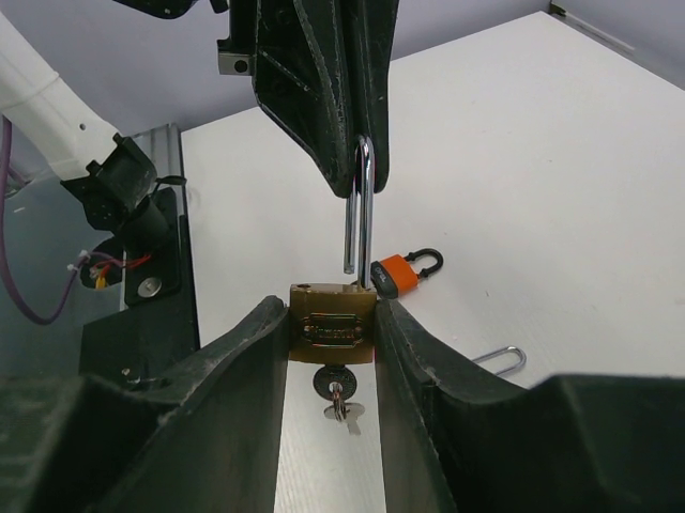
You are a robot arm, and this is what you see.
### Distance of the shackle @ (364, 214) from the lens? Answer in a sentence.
Seen from the camera, the shackle @ (364, 214) lies at a depth of 0.154 m.

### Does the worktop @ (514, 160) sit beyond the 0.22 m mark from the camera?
Yes

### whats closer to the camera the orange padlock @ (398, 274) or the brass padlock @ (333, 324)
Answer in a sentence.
Comparing the orange padlock @ (398, 274) with the brass padlock @ (333, 324), the nearer to the camera is the brass padlock.

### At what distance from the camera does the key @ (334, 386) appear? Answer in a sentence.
The z-distance from the camera to the key @ (334, 386) is 0.148 m.

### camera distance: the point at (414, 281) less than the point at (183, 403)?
No

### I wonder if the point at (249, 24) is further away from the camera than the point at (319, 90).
Yes

